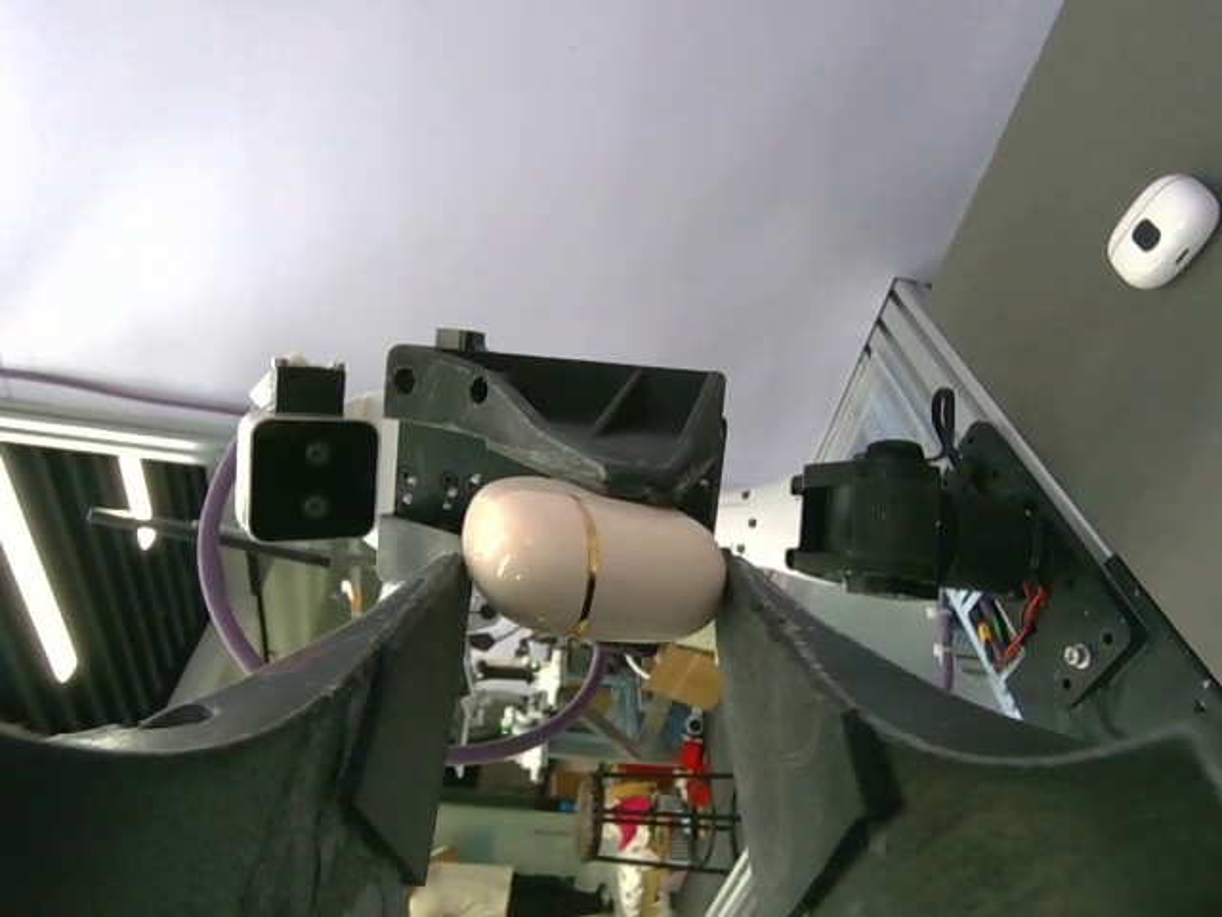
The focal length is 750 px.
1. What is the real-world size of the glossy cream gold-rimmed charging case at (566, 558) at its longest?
Around 0.045m.
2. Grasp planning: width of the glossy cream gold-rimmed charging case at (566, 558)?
Around 0.023m.
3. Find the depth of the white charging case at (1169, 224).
Around 0.372m.
